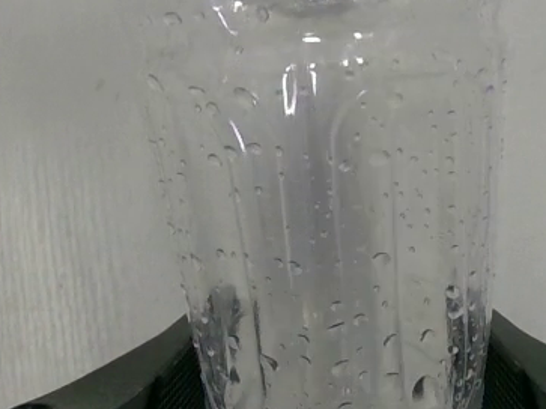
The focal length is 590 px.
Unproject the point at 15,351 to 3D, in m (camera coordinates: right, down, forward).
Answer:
(-0.086, 0.050, 0.211)

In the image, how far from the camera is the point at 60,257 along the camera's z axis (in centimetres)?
20.8

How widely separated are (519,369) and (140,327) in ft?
0.501

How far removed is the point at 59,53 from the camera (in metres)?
0.202

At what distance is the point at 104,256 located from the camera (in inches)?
8.23

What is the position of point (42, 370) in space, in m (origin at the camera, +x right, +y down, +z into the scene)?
(-0.078, 0.057, 0.212)

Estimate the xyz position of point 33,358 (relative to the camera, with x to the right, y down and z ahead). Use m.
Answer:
(-0.081, 0.053, 0.212)

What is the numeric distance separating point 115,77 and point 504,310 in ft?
0.540

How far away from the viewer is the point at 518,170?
0.702ft

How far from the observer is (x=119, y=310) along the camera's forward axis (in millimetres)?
211

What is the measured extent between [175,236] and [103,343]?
45mm

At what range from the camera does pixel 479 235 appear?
0.211 metres

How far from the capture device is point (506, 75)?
0.689ft

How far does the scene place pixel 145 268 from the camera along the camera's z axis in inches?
8.28

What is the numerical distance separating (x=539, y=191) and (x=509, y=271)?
33 mm

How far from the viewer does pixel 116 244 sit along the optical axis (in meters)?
0.209
